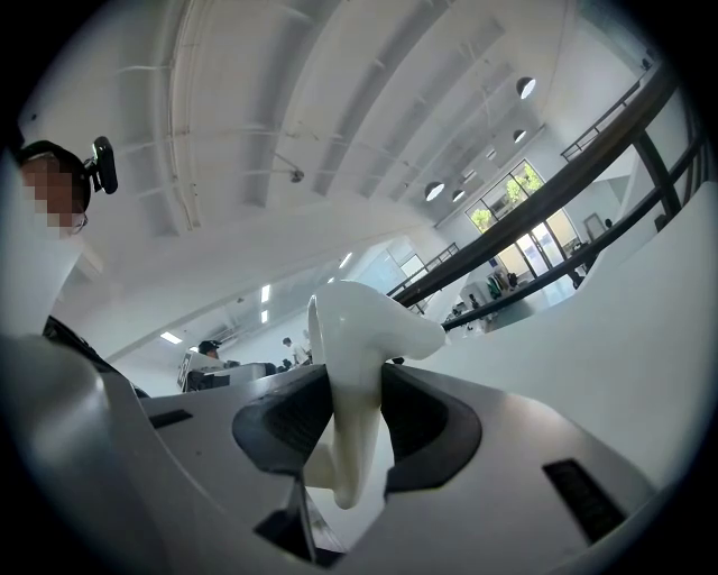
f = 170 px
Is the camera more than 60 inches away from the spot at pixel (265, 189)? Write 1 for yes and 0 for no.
1
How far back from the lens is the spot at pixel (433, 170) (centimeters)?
I'd say 466.8 centimeters.
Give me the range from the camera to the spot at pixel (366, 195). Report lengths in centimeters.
Approximately 454.9 centimeters.
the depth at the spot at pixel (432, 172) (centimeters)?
That's 476.6 centimeters.
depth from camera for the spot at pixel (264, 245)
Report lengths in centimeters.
Its depth is about 266.3 centimeters.
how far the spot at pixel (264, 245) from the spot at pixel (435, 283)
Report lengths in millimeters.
roughly 2875 millimeters
